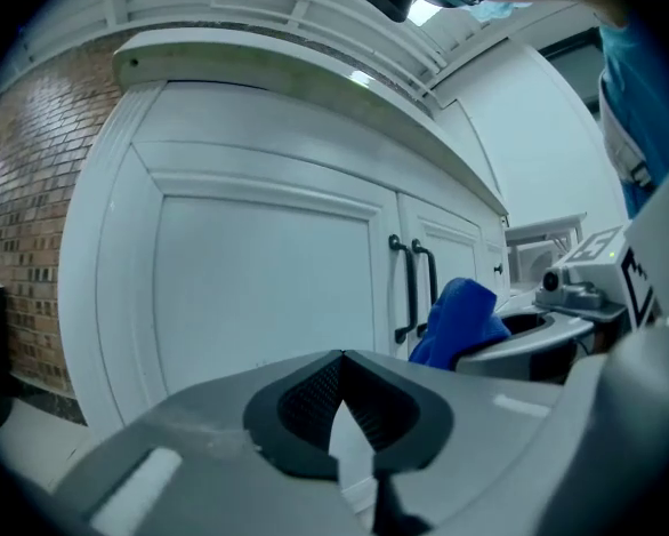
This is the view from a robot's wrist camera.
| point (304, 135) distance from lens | 14.9 cm |
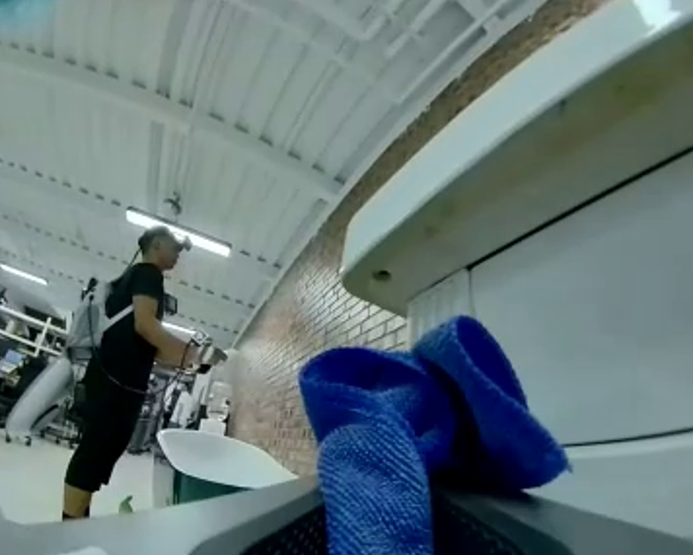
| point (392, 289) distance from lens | 18.2 cm |
